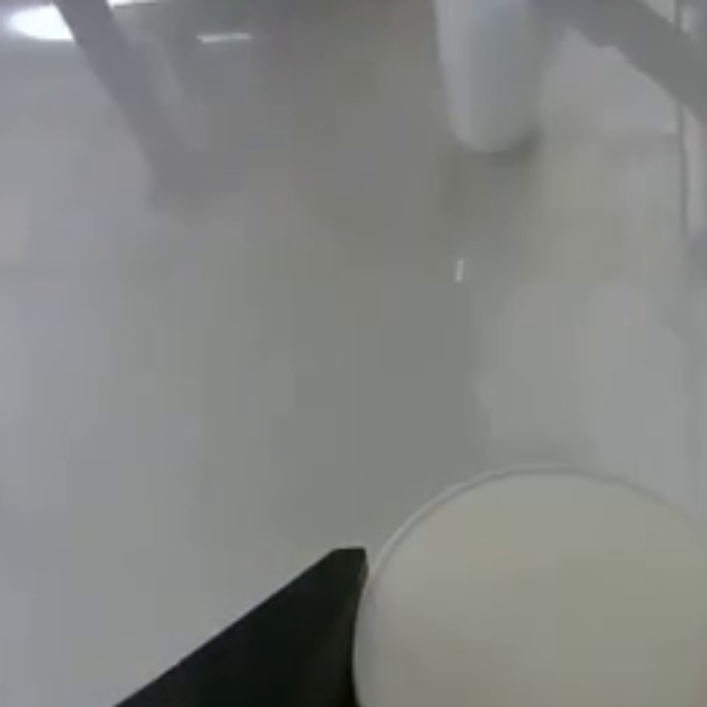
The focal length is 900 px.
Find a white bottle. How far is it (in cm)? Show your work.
Position in the image: (483, 54)
Endpoints: (439, 59), (543, 44)
Span in the image = √((543 - 439)² + (59 - 44)²) = 105 px
Physical span ≈ 3.7 cm
Distance = focal length · physical span / span in the image = 900 · 3.7 / 105 = 31.7 cm
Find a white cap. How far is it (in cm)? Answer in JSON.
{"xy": [386, 677], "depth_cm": 9.3}
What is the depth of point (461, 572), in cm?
10.1
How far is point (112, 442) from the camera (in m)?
0.284
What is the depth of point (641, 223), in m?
0.310
